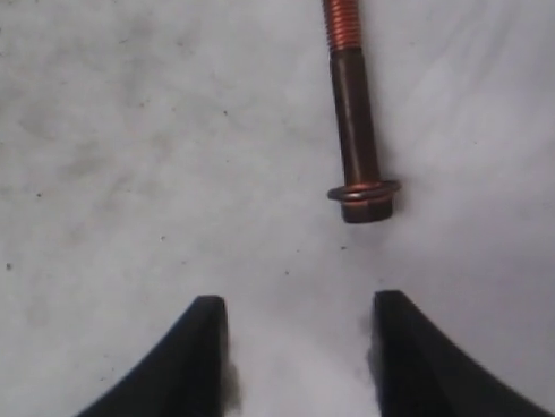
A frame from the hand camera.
The photo places the copper bolt seen at [355, 92] at a depth of 6.0 in.
The photo places the surface at [220, 37] at a depth of 6.4 in.
The photo places the surface at [41, 295] at a depth of 7.7 in.
The photo places the surface at [52, 87] at a depth of 7.0 in.
The photo places the surface at [488, 309] at a depth of 6.5 in.
The photo places the surface at [479, 138] at a depth of 6.1 in.
The camera sees the surface at [238, 252] at a depth of 7.0 in.
